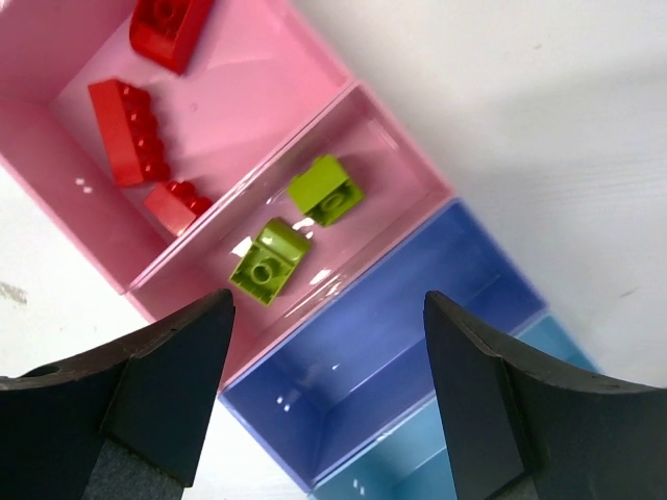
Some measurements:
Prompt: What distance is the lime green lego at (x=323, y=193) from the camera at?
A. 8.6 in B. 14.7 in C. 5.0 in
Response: A.

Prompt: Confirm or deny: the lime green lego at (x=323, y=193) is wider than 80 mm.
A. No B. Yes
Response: A.

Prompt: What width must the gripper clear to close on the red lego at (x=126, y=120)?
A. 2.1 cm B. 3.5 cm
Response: B.

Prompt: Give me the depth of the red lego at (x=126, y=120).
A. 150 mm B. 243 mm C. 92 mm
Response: B.

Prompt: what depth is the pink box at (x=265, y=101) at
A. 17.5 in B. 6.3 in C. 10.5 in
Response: C.

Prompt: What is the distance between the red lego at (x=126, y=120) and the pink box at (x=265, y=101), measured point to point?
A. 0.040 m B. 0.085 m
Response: B.

